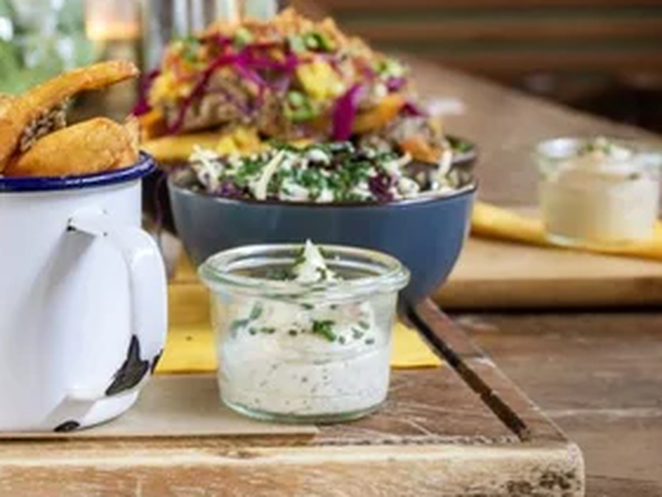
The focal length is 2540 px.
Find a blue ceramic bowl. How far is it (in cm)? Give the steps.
Location: (335, 224)
Edge pixels: (175, 217), (467, 236)
Apparent size = √((467 − 175)² + (236 − 217)²) = 293 px
Physical size ≈ 12.0 cm
Distance = focal length × physical size / apparent size = 2540 × 12.0 / 293 = 104.0 cm
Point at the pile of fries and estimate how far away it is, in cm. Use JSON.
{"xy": [12, 130], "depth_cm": 91.6}
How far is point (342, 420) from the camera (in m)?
0.914
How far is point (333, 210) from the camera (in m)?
1.031
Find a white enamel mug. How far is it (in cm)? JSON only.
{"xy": [22, 300], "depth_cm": 88.5}
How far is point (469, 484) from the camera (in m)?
0.876
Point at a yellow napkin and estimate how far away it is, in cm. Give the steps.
Location: (203, 347)
Edge pixels: (170, 328), (437, 356)
Apparent size = √((437 − 170)² + (356 − 328)²) = 268 px
Physical size ≈ 10.7 cm
Distance = focal length × physical size / apparent size = 2540 × 10.7 / 268 = 101.4 cm
